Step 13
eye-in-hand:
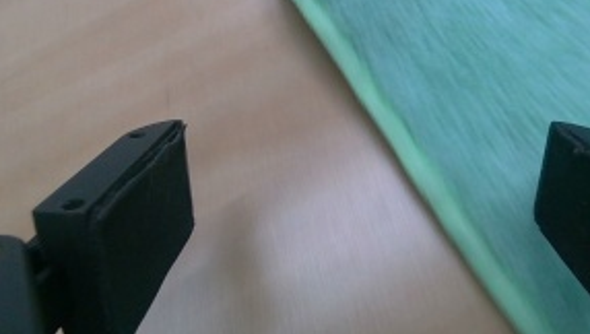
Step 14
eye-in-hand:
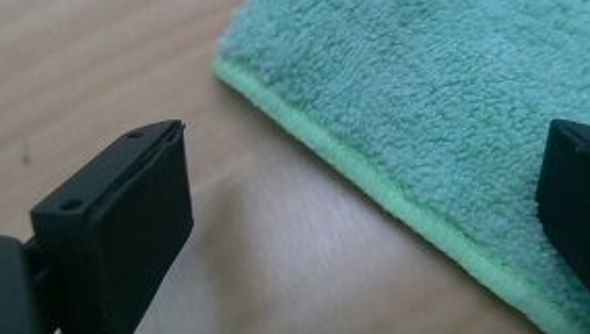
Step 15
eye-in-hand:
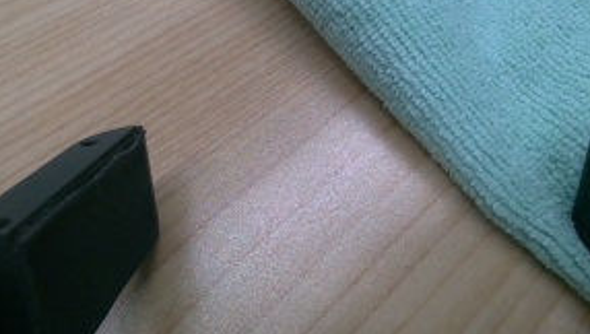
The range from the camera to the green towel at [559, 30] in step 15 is 10.3 cm.
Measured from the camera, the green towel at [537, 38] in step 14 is 10.2 cm away.
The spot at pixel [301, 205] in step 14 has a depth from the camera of 10.9 cm.
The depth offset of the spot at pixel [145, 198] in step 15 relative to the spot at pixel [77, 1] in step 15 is -4.0 cm.
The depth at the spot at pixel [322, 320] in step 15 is 9.0 cm.
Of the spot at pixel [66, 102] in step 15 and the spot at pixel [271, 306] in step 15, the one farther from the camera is the spot at pixel [66, 102] in step 15.
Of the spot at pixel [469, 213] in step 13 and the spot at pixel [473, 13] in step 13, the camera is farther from the spot at pixel [473, 13] in step 13.
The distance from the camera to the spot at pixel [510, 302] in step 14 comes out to 8.6 cm.
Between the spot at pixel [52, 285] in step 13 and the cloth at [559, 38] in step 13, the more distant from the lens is the cloth at [559, 38] in step 13.
